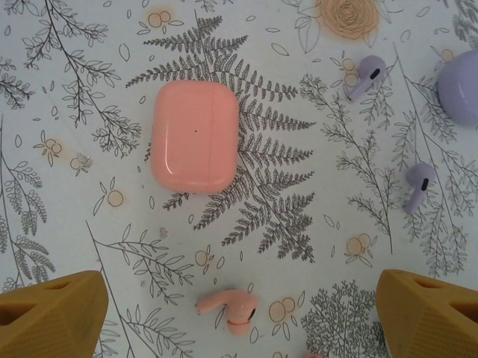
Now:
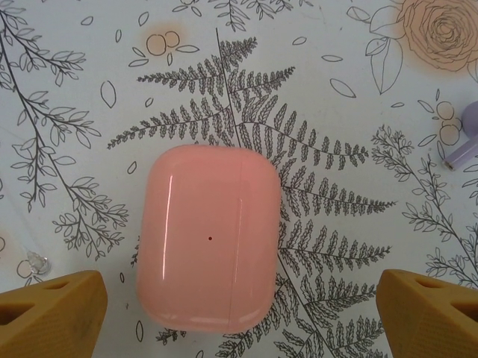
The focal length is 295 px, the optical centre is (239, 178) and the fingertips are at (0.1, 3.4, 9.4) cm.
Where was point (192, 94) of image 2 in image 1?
[180, 52]
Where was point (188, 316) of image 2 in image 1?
[184, 181]
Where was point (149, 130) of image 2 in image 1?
[153, 75]
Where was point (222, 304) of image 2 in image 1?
[203, 173]
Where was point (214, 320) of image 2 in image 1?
[199, 183]
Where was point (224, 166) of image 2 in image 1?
[202, 91]
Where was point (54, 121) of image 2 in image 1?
[89, 70]
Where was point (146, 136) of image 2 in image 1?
[151, 79]
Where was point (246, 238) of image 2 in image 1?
[218, 134]
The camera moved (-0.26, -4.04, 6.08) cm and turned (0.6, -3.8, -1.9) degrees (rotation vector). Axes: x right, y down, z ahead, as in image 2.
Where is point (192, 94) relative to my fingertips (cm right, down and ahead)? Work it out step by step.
Match in image 1: (180, 52)
Lens distortion: small
Corrected for the turn = (180, 52) rotated by (-0.6, 3.8, 1.9) degrees = (204, 55)
Shift in y = 55 - 94 = -39 px
Pixels from centre = 55 - 178 = -123 px
Depth = (focal length * move down - pixels from centre * move ahead) / shift = (295 * (-4.04) - (-123) * 6.08) / (-39) = (-1191.8 - (-747.84)) / (-39) = -443.96 / (-39) = 11.4 cm
Right of the camera = (x - centre x) * depth / focal length = (192 - 239) * 11.4 / 295 = -1.8 cm
Down from the camera = (y - centre y) * depth / focal length = (94 - 178) * 11.4 / 295 = -3.2 cm
From the fingertips = (right, down, depth) - fingertips = (-1.8, -3.2, 11.4) - (0.1, 3.4, 9.4) = (-1.9, -6.6, 2.0) cm
Between the fingers? no
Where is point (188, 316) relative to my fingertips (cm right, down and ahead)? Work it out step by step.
Match in image 1: (184, 181)
Lens distortion: small
Corrected for the turn = (184, 181) rotated by (-0.6, 3.8, 1.9) degrees = (204, 183)
Shift in y = 183 - 316 = -133 px
Pixels from centre = 183 - 178 = 5 px
Depth = (focal length * move down - pixels from centre * move ahead) / shift = (295 * (-4.04) - 5 * 6.08) / (-133) = (-1191.8 - 30.4) / (-133) = -1222.2 / (-133) = 9.2 cm
Right of the camera = (x - centre x) * depth / focal length = (188 - 239) * 9.2 / 295 = -1.6 cm
Down from the camera = (y - centre y) * depth / focal length = (316 - 178) * 9.2 / 295 = 4.3 cm
From the fingertips = (right, down, depth) - fingertips = (-1.6, 4.3, 9.2) - (0.1, 3.4, 9.4) = (-1.7, 0.9, -0.2) cm
Between the fingers? yes
